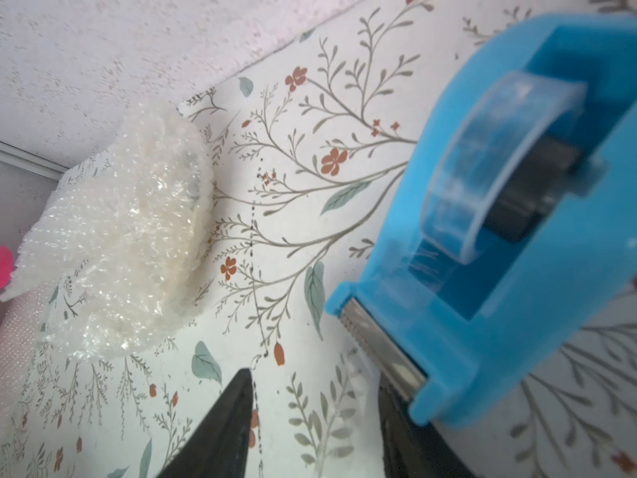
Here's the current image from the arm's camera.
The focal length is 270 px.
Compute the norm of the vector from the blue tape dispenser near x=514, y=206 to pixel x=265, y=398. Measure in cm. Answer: About 12.7 centimetres.
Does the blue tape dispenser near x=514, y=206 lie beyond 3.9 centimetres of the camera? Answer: Yes.
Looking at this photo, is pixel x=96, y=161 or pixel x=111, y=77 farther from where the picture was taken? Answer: Pixel x=96, y=161.
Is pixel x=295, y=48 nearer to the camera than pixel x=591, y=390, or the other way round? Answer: Pixel x=591, y=390.
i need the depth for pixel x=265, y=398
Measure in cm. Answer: About 13.1 centimetres.
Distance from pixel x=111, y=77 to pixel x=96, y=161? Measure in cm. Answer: About 15.9 centimetres.
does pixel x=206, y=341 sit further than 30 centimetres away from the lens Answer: No.
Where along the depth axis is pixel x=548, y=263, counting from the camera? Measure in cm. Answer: About 5.7 centimetres.
